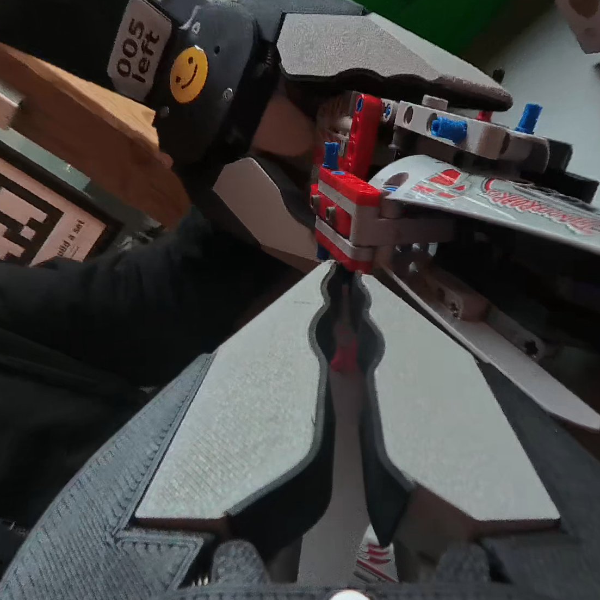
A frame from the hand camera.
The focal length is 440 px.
spatial distance the surface at (248, 317) to the surface at (505, 133) (centimeters): 31.5
spatial distance the surface at (42, 444) to the surface at (130, 20) (centimeters): 31.2
spatial distance the surface at (241, 78) to the surface at (536, 130) (centimeters): 15.0
distance from camera to the surface at (42, 444) (centimeters): 36.5
